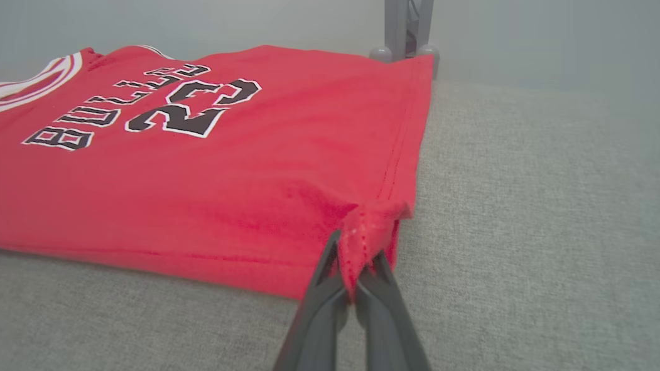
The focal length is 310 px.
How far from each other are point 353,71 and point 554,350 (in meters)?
0.235

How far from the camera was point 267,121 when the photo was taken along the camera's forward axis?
0.756ft

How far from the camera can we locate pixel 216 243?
164 mm

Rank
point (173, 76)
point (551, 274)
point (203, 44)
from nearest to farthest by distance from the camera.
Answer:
point (551, 274)
point (173, 76)
point (203, 44)

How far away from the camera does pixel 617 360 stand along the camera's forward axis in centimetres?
11.7

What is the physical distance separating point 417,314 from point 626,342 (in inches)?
3.62

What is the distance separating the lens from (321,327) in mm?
66

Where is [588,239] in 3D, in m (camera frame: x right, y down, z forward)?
(0.137, 0.028, 0.153)

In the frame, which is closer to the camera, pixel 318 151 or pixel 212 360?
pixel 212 360

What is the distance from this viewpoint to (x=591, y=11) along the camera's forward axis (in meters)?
0.397

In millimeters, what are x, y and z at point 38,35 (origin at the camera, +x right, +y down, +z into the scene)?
(-618, -318, 690)

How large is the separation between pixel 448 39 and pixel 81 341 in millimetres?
546

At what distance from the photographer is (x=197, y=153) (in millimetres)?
212

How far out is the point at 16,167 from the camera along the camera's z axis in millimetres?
223

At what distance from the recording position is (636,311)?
0.128 meters

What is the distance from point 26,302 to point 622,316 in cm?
30.6

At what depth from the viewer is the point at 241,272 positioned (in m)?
0.155

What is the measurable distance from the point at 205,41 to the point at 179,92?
15.14 inches

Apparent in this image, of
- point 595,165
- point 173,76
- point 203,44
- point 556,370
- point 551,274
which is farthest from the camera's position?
point 203,44

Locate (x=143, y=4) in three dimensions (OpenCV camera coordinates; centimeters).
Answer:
(-32.4, -31.5, 57.3)

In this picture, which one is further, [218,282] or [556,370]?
[218,282]

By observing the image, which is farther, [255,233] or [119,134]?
[119,134]

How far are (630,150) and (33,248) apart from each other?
0.376 meters
